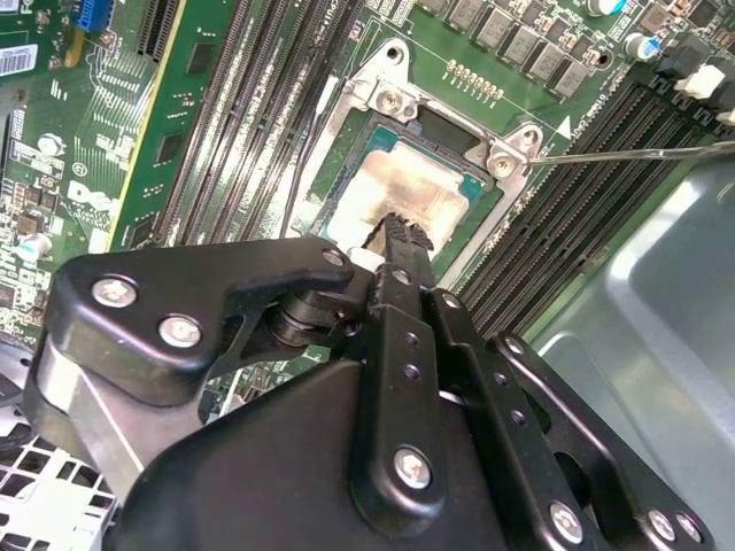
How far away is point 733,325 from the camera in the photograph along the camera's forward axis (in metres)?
0.139

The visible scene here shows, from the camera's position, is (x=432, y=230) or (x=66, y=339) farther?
(x=432, y=230)

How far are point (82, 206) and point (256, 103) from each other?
0.266ft

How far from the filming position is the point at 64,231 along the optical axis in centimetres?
17.8

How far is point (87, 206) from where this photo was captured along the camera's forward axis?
0.173 meters

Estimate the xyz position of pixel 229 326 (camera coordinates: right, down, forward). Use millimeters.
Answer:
(-28, 11, 95)

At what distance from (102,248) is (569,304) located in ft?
0.649

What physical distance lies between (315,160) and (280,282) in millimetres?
80

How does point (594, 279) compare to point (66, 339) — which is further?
point (594, 279)

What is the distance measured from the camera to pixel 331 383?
79 millimetres

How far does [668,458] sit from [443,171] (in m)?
0.116

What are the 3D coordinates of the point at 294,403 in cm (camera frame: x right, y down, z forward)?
(-1.1, 2.0, 7.1)

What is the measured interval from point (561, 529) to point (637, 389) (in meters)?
0.115

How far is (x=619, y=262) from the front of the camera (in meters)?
0.187

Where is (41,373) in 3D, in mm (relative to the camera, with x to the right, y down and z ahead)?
(-51, 16, 71)

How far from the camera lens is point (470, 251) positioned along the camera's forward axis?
0.604 ft

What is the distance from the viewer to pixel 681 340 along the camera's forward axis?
0.152 m

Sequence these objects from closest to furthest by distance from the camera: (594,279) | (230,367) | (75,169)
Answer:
(230,367) → (75,169) → (594,279)

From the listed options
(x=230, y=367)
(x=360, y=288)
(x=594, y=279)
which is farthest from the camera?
(x=594, y=279)

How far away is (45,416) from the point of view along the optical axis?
74 millimetres

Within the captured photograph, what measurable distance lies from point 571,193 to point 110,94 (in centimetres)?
16.8

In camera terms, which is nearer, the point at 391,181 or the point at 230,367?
the point at 230,367

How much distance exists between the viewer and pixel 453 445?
3.14 inches
